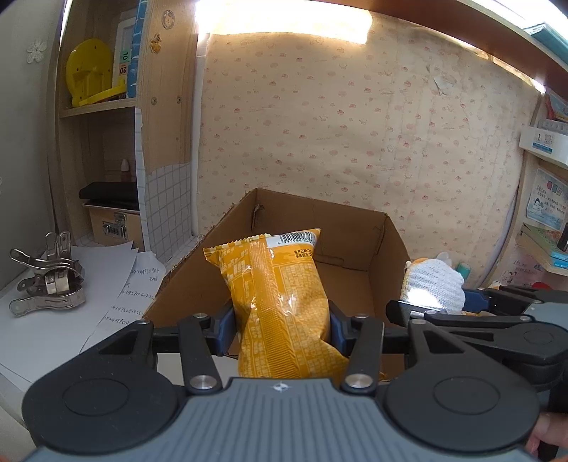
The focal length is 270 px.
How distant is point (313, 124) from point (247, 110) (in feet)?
0.34

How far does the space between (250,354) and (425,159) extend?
1.255ft

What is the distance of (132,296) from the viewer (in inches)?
12.60

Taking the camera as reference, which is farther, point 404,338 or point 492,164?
point 492,164

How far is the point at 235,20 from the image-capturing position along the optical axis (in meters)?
0.30

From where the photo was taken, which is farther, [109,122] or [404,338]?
[109,122]

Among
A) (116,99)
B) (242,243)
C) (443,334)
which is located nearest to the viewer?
(443,334)

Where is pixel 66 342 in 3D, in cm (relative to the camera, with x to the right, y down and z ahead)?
(-26.0, 12.4, 22.6)

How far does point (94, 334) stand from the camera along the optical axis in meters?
0.25

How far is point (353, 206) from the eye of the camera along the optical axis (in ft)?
1.33

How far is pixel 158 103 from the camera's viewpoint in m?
0.29

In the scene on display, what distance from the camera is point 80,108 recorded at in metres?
0.28

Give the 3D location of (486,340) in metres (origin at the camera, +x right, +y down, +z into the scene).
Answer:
(0.102, 0.049, 0.093)

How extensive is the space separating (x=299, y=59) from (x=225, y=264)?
0.33 metres

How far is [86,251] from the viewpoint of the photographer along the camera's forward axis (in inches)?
15.34

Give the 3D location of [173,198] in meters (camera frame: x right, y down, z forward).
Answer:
(-0.170, -0.069, 0.396)

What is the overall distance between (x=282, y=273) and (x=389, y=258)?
0.891 ft

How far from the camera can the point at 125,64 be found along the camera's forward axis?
32.7cm

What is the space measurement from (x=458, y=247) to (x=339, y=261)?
229 millimetres

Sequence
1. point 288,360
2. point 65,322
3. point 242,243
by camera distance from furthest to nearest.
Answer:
point 65,322 → point 242,243 → point 288,360

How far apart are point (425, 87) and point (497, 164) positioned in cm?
17.9

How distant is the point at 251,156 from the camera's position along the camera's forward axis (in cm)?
40.1
